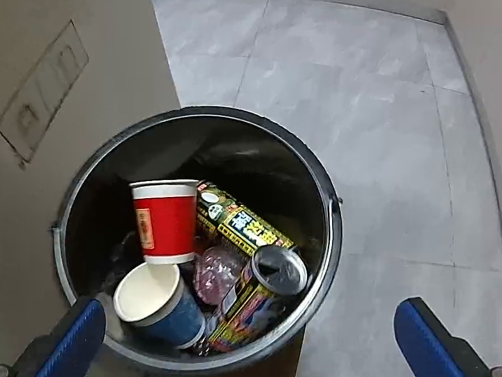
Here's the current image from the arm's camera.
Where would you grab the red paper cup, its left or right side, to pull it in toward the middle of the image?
Right.
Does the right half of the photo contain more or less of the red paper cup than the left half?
Less.
